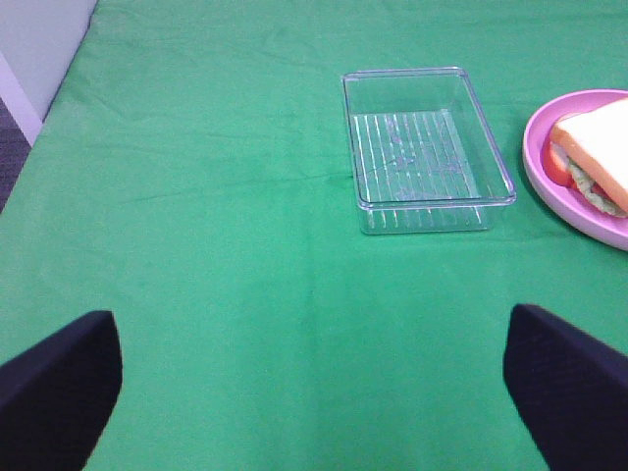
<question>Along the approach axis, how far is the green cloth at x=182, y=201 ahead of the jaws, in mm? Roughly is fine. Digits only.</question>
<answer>348</answer>
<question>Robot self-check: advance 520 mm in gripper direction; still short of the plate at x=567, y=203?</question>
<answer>no</answer>
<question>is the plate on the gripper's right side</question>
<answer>yes</answer>
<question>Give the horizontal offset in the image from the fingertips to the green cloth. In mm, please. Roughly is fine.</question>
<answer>left: 122</answer>
